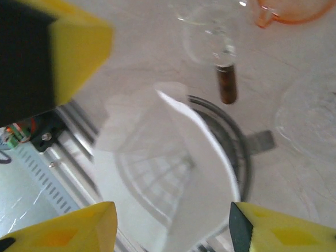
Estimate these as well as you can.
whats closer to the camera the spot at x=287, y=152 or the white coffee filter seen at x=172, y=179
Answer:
the white coffee filter seen at x=172, y=179
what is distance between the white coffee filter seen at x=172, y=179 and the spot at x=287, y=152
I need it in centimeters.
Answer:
about 18.2 centimeters
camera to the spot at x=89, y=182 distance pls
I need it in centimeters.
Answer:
about 37.4 centimeters
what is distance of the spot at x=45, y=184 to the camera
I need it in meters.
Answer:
about 0.397 meters
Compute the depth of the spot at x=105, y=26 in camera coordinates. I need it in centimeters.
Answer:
about 9.5 centimeters
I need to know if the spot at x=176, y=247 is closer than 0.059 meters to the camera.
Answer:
no
